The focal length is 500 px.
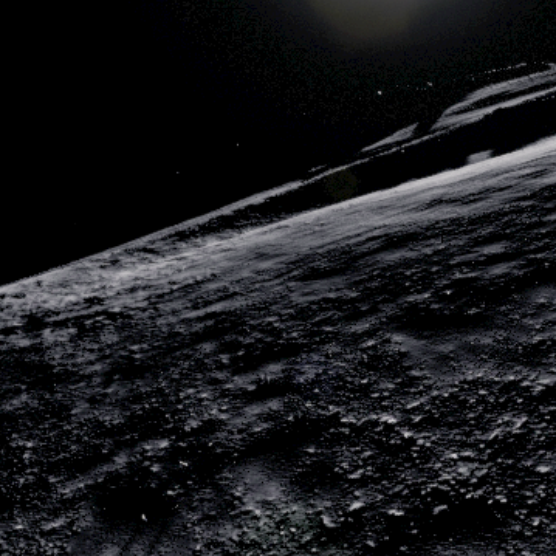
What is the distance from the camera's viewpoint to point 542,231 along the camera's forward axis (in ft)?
25.3

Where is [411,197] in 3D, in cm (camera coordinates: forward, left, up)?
(1515, -423, 253)

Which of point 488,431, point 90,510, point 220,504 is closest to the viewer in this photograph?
point 488,431

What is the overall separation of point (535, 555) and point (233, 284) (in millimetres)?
9944

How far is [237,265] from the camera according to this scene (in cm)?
1465

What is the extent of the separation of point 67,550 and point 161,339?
17.1ft

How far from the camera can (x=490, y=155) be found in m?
23.3

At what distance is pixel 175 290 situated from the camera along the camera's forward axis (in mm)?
14305

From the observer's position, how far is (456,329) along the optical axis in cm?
602

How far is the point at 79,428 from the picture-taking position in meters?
7.86

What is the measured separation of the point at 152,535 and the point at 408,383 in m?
2.94

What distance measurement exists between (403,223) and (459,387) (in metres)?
7.18

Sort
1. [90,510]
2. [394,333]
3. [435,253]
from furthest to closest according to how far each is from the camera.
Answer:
[435,253] > [394,333] > [90,510]

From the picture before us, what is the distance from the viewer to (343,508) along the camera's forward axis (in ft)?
13.6

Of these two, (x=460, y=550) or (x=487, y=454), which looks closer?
(x=460, y=550)

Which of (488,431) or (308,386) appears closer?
(488,431)

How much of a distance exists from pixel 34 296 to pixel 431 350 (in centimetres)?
2007

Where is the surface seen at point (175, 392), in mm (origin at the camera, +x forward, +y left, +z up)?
(7655, 1484, -1707)

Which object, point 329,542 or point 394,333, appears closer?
point 329,542

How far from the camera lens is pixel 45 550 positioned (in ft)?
17.6

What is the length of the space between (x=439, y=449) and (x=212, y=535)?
2142mm

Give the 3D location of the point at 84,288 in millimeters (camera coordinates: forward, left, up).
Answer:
(20627, 7554, -413)

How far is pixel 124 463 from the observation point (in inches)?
249
